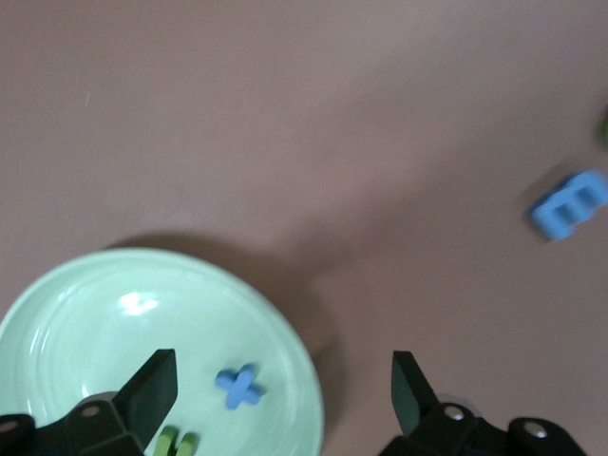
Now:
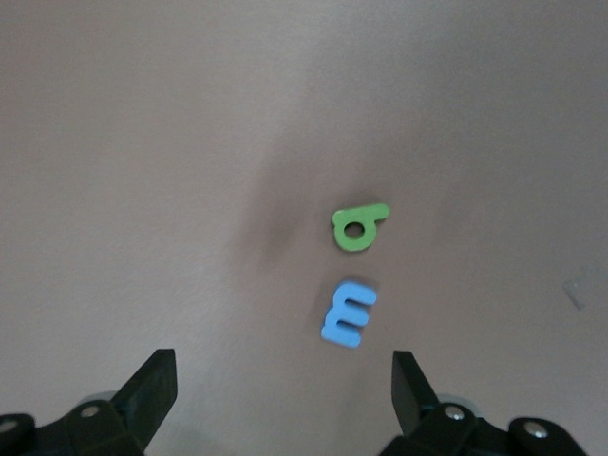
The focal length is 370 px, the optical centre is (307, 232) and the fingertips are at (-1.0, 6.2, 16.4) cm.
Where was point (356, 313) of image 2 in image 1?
[584, 207]
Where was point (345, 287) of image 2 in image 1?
[585, 177]
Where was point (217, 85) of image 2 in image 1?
out of view
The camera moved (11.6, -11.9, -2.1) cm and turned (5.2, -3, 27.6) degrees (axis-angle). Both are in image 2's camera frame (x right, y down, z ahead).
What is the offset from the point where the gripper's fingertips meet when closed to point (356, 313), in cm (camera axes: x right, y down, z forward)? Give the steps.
In image 1: (584, 207)
Lens distortion: small
Corrected for the turn = (584, 207) rotated by (-5.2, 3, -27.6) degrees = (573, 106)
Shift in x = 573 - 356 = 217 px
Pixels from centre = 573 - 307 = 266 px
Depth = (focal length * move right - pixels from centre * move ahead) / shift = (370 * 11.6 - 266 * (-2.1)) / 217 = (4292 - (-558.6)) / 217 = 4850.6 / 217 = 22.4 cm
Right of the camera = (x - centre x) * depth / focal length = (356 - 307) * 22.4 / 370 = 3.0 cm
Down from the camera = (y - centre y) * depth / focal length = (313 - 232) * 22.4 / 370 = 4.9 cm
Offset = (right, down, depth) - fingertips = (3.0, 4.9, 22.4) - (-1.0, 6.2, 16.4) = (4.0, -1.3, 6.0) cm
Between the fingers? no
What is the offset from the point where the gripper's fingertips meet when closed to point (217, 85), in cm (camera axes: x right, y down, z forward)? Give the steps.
In image 1: out of view, so can't triangulate
Depth: about 20.9 cm
Right of the camera = (x - centre x) * depth / focal length = (217 - 307) * 20.9 / 370 = -5.1 cm
Down from the camera = (y - centre y) * depth / focal length = (85 - 232) * 20.9 / 370 = -8.3 cm
Offset = (right, down, depth) - fingertips = (-5.1, -8.3, 20.9) - (-1.0, 6.2, 16.4) = (-4.1, -14.5, 4.5) cm
Between the fingers? no
